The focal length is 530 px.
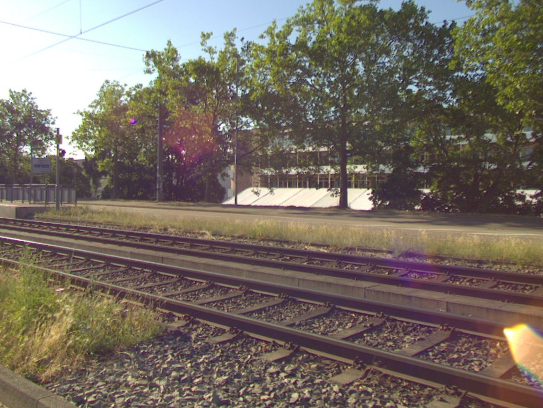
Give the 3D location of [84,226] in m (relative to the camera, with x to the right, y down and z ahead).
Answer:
(-5.63, 0.66, 15.52)

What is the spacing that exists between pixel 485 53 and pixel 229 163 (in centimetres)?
2046

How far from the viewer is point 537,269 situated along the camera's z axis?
28.1ft

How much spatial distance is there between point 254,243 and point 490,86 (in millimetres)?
17715

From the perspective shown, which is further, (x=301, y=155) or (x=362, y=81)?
(x=301, y=155)

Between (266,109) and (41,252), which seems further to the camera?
(266,109)

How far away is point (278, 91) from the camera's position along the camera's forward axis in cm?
3134

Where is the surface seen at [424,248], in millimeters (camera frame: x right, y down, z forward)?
(2860, 808, 10270)

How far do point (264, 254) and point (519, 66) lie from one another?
15320 millimetres

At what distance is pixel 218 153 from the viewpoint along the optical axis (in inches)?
1687

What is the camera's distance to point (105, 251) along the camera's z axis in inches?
407

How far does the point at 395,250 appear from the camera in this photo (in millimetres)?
10371

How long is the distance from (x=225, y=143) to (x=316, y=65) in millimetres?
11554

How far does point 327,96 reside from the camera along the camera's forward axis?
31889 millimetres

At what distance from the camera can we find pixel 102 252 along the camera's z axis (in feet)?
34.0

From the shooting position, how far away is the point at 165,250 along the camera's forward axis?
10624 millimetres

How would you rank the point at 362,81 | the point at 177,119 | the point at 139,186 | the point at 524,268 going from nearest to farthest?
the point at 524,268, the point at 362,81, the point at 177,119, the point at 139,186

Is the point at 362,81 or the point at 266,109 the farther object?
the point at 266,109

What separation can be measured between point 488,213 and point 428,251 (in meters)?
18.2

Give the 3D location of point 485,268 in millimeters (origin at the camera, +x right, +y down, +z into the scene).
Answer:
(3121, 898, 8079)

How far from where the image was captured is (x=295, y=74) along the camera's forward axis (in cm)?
2960

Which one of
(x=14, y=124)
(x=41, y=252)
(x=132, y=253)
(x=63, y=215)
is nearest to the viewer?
(x=132, y=253)

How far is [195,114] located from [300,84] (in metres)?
11.1
